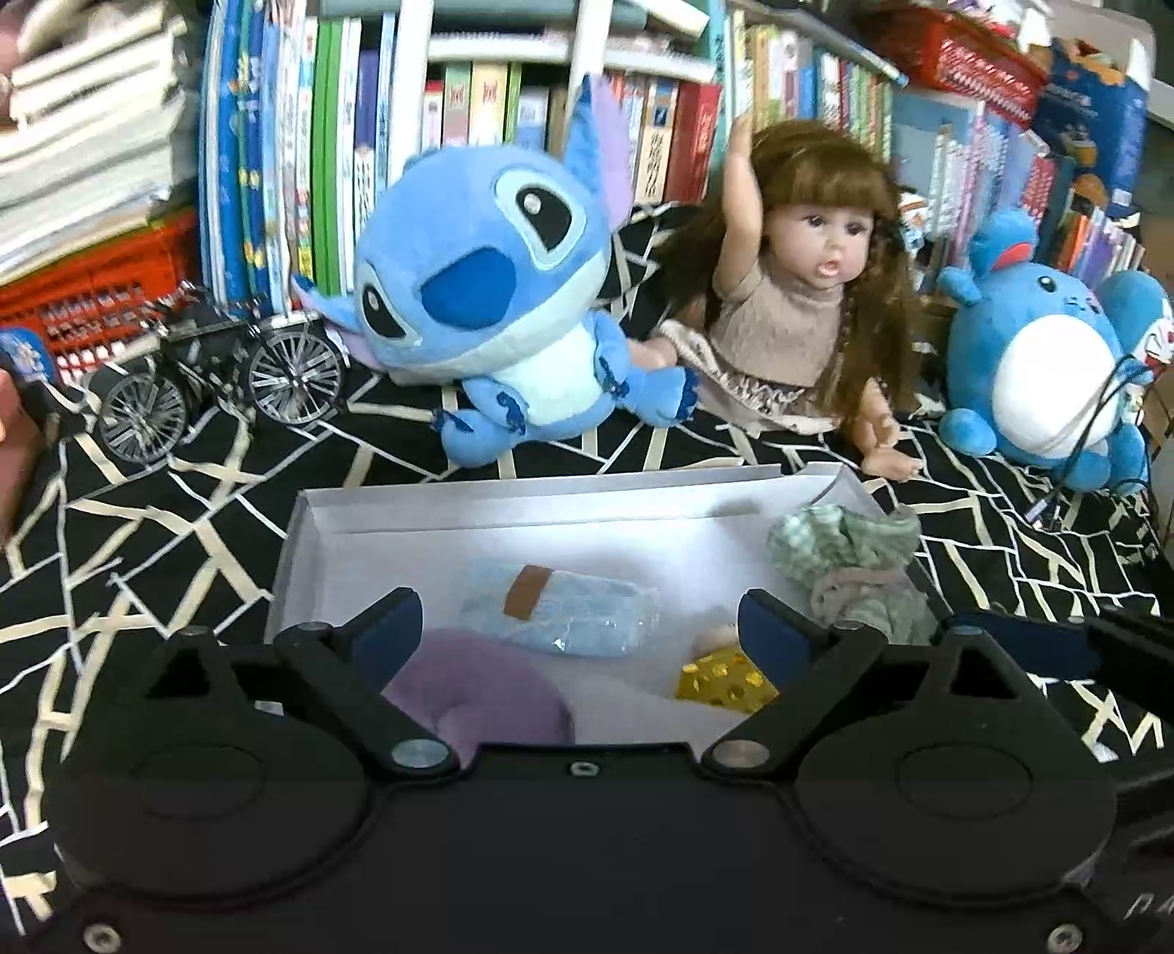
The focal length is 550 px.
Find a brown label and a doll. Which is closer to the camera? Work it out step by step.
Brown label: pixel (527, 588), depth ≈ 24.3 cm
Doll: pixel (792, 303), depth ≈ 34.1 cm
Comparison: 24.3 < 34.1
Answer: brown label
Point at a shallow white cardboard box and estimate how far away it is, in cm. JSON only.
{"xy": [687, 534], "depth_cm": 28.8}
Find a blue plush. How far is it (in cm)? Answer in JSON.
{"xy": [483, 256], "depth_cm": 24.0}
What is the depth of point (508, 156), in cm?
24.8
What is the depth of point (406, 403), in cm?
36.6
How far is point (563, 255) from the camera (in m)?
0.262
